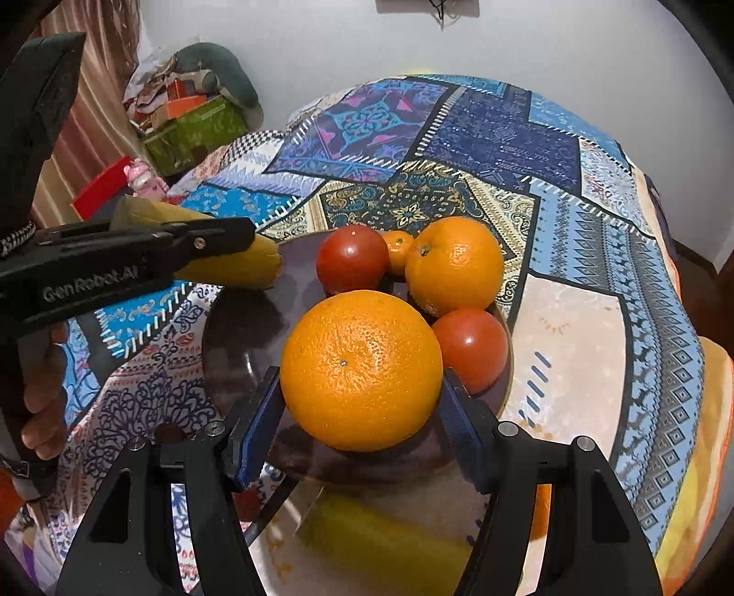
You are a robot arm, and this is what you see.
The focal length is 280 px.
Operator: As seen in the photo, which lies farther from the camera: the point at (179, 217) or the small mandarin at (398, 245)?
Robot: the small mandarin at (398, 245)
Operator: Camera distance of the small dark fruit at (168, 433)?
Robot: 0.126 m
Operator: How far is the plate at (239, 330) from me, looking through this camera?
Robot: 0.170 m
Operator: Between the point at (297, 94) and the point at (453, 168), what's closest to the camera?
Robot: the point at (453, 168)
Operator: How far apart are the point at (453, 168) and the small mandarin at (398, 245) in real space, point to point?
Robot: 0.153 m
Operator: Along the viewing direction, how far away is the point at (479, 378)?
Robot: 0.131 m
